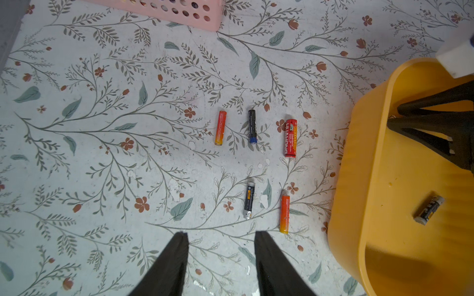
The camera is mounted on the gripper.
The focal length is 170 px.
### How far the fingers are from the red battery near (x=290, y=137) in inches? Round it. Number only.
6

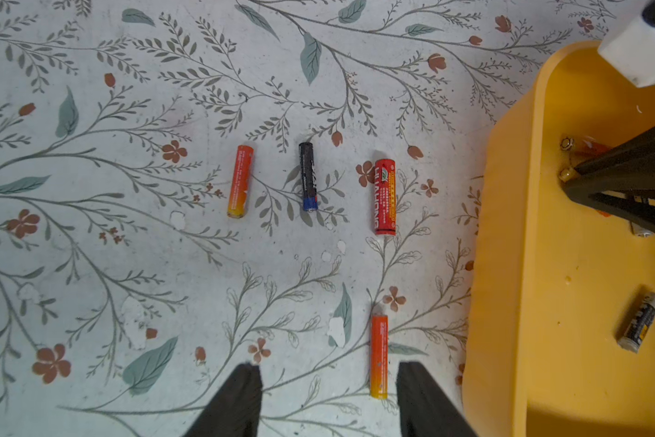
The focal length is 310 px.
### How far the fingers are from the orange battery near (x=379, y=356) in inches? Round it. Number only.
4

